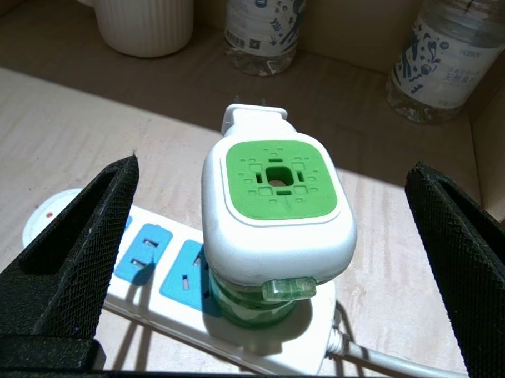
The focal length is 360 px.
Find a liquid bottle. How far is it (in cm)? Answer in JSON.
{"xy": [266, 1], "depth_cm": 28.0}
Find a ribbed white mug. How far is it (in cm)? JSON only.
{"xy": [143, 6], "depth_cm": 30.1}
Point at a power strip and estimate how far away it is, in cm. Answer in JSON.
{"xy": [158, 291], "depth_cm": 17.4}
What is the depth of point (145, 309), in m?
0.170
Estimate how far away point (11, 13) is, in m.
0.364
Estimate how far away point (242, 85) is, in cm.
32.9
